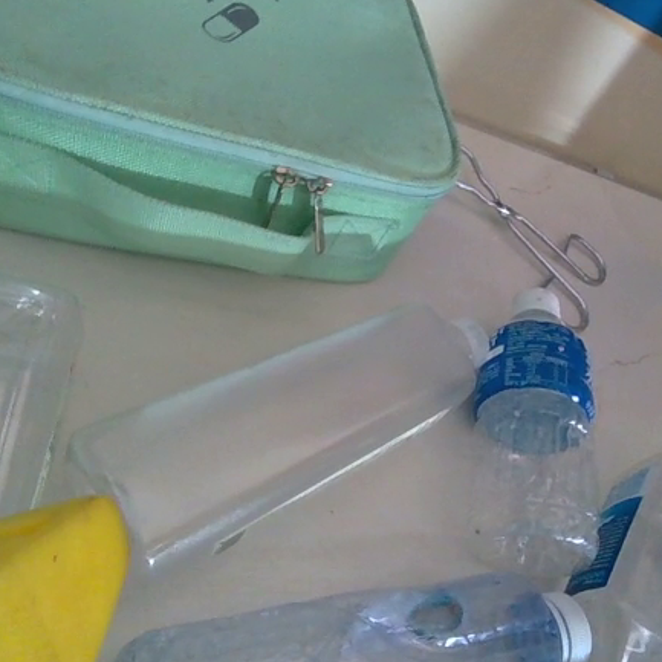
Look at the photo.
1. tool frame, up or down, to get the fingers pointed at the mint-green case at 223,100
up
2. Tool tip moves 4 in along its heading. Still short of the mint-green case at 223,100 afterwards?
yes
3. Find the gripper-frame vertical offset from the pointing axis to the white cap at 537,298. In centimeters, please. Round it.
8 cm down
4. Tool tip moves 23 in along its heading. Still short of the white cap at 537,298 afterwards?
no
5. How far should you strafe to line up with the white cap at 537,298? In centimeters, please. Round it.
7 cm to the right
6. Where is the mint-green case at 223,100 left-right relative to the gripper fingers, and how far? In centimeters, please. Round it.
9 cm to the left
